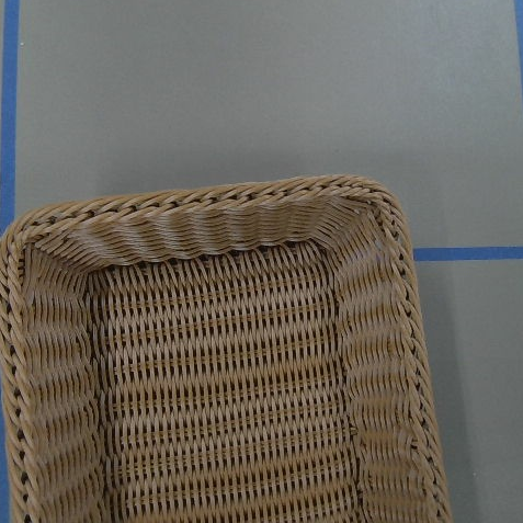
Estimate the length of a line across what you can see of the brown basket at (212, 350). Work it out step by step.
True size ≈ 24.7 cm
Opposite edges: (2, 380), (424, 345)
Apparent size = √((424 − 2)² + (380 − 345)²) = 423 px
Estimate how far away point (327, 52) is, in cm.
40.3
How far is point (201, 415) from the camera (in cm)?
34.8
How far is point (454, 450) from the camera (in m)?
0.379
